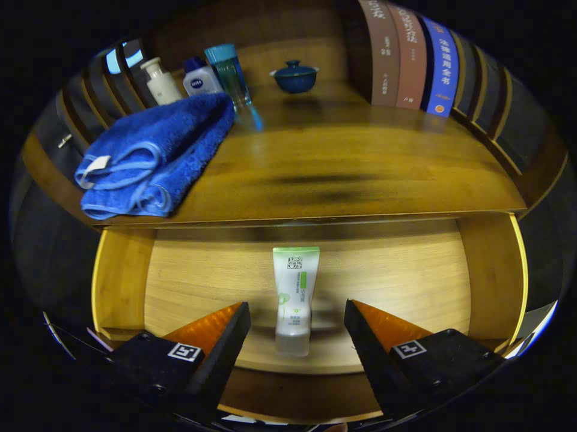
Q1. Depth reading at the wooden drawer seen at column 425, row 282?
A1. Somewhere near 176 mm.

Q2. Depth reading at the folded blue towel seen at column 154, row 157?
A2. Somewhere near 122 mm.

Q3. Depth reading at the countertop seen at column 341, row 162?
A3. Somewhere near 150 mm.

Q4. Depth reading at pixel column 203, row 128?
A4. Somewhere near 164 mm.

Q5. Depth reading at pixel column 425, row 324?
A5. Somewhere near 151 mm.

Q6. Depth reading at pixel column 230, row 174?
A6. Somewhere near 165 mm.

